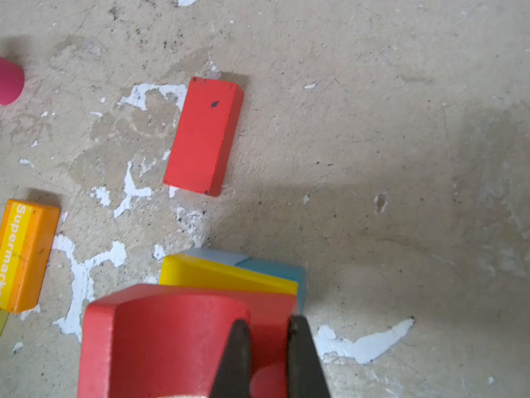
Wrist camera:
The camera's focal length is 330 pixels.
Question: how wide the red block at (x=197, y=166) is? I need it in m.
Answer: I'd estimate 0.031 meters.

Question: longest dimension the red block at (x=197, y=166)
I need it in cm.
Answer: It's about 5.9 centimeters long.

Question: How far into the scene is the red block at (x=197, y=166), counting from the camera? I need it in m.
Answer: I'd estimate 0.177 meters.

